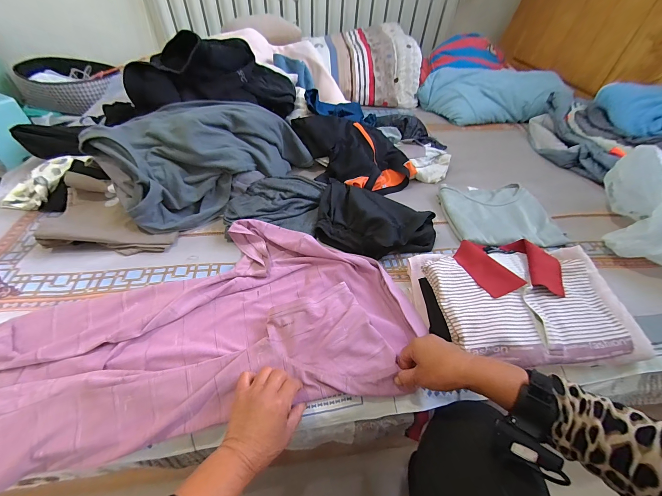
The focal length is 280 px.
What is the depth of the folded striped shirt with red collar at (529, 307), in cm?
49.5
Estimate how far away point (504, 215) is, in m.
0.693
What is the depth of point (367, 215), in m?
0.604
